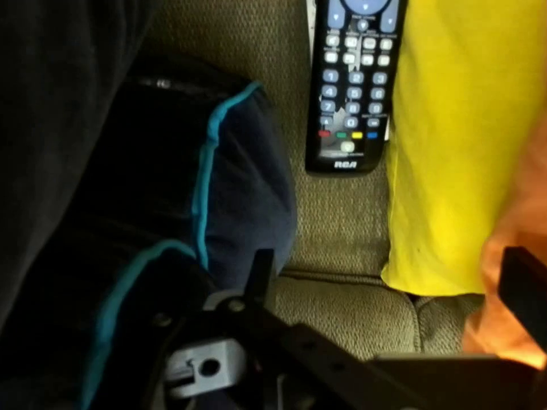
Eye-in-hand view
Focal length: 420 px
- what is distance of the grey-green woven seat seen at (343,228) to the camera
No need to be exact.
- 32 centimeters.
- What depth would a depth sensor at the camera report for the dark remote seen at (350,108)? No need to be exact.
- 24 centimeters.
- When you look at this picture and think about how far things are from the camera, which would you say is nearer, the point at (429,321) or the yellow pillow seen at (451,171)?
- The yellow pillow seen at (451,171).
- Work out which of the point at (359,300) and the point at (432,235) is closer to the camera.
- The point at (432,235).
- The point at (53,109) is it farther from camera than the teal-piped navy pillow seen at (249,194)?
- No.
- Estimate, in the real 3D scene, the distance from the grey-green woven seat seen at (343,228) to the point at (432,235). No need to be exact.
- 9 centimeters.
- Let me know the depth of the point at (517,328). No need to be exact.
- 15 centimeters.
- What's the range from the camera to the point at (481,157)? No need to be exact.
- 19 centimeters.
